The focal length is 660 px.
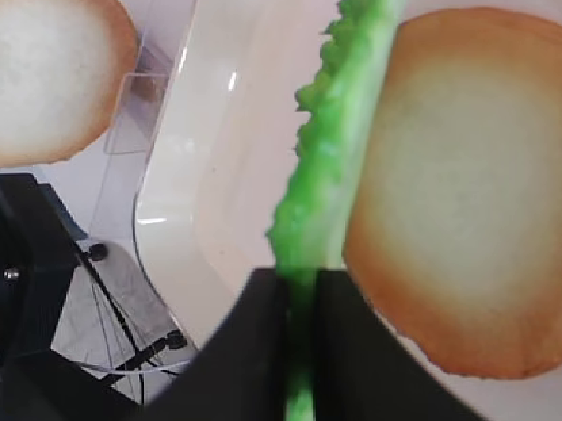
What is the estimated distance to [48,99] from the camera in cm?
29.4

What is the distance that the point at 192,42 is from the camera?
252 mm

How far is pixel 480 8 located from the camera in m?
0.169

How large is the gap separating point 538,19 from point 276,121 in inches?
4.59

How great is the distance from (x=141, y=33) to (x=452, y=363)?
21.7cm

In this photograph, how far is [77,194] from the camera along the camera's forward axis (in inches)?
15.37

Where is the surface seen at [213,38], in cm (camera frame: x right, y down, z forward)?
(-2.6, -6.7, 25.4)

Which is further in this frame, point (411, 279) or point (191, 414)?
point (411, 279)

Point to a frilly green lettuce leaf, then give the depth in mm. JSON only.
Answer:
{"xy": [340, 118], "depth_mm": 114}

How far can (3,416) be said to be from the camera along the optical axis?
1.591ft

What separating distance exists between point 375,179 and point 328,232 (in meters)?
0.084

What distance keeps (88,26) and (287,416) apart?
0.220 m

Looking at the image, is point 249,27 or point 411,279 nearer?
point 411,279

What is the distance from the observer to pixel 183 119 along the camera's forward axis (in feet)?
0.889

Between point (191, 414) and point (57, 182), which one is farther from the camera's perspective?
point (57, 182)

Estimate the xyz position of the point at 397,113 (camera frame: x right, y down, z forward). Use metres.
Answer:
(0.034, -0.028, 0.188)

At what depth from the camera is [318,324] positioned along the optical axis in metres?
0.102

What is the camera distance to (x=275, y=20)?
25.0cm
